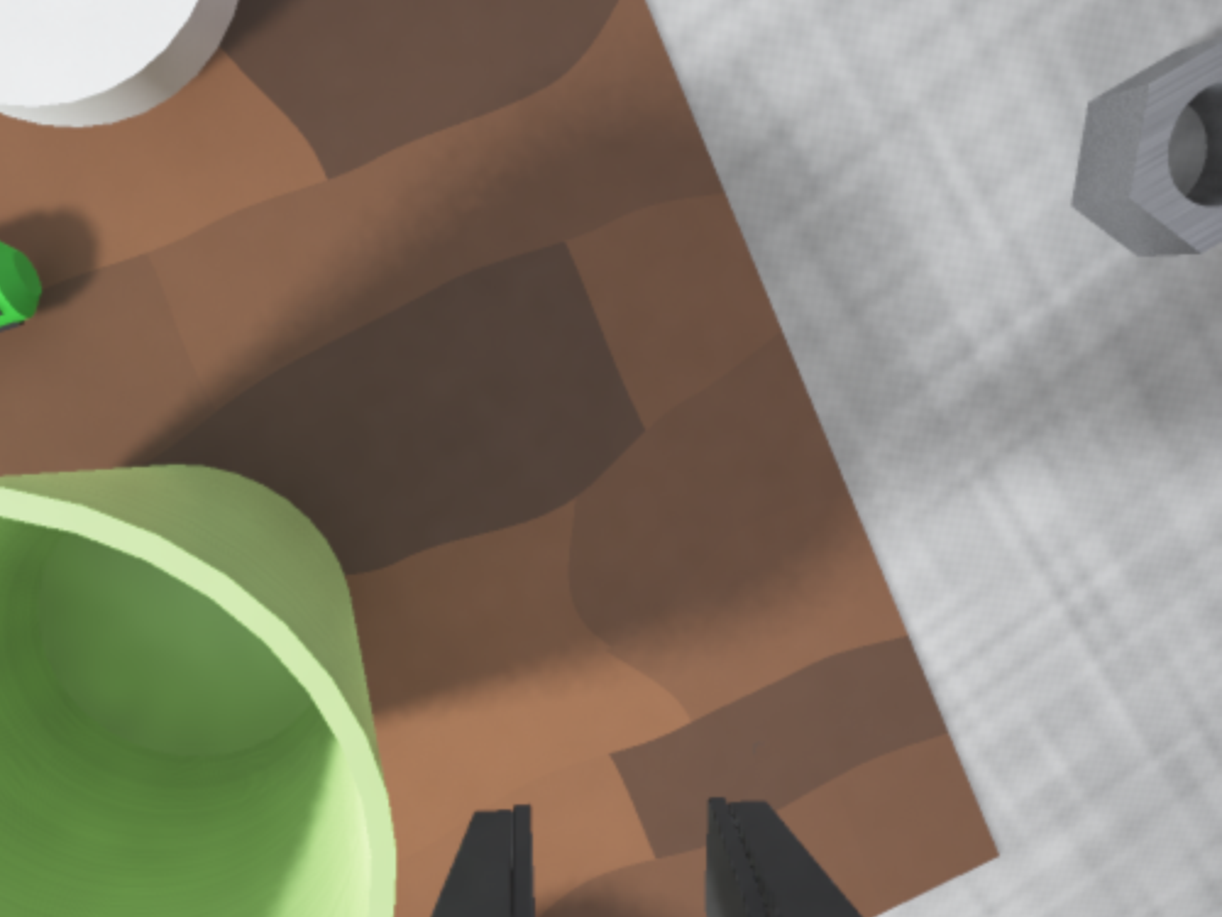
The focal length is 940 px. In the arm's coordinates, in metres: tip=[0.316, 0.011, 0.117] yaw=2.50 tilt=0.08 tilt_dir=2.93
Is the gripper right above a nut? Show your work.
Nut: at (1135, 157)
Where the gripper would land: (552, 634)
Offset right in the image ≈ 0.105 m
Offset up in the image ≈ 0.090 m
Image right, in the arm's axes = (cos(yaw), sin(yaw)) = (cos(2.50), sin(2.50)) = (-0.801, 0.598)
Image up, in the arm's axes = (-sin(yaw), cos(yaw)) = (-0.598, -0.801)
Move = offset right * image right + offset up * image up = 0.105 * (-0.801, 0.598) + 0.090 * (-0.598, -0.801) = (-0.138, -0.009) m
Goal = tip + move = (0.316, 0.011) + (-0.138, -0.009) = (0.178, 0.002) m
Distance to move = sqrt((-0.138)^2 + (-0.009)^2) = 0.138 m
Lined up (within 0.02 m)? 0.138 >= 0.02, so no
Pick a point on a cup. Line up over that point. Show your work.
Cup: at (101, 817)
Where the gripper would land: (552, 634)
Offset right in the image ≈ -0.087 m
Offset up in the image ≈ -0.022 m
Image right, in the arm's axes = (cos(yaw), sin(yaw)) = (cos(2.50), sin(2.50)) = (-0.801, 0.598)
Image up, in the arm's axes = (-sin(yaw), cos(yaw)) = (-0.598, -0.801)
Move = offset right * image right + offset up * image up = -0.087 * (-0.801, 0.598) + (-0.022) * (-0.598, -0.801) = (0.083, -0.034) m
Goal = tip + move = (0.316, 0.011) + (0.083, -0.034) = (0.399, -0.023) m
Distance to move = sqrt(0.083^2 + (-0.034)^2) = 0.090 m
Lined up to begin with (within 0.02 m)? 0.090 >= 0.02, so no
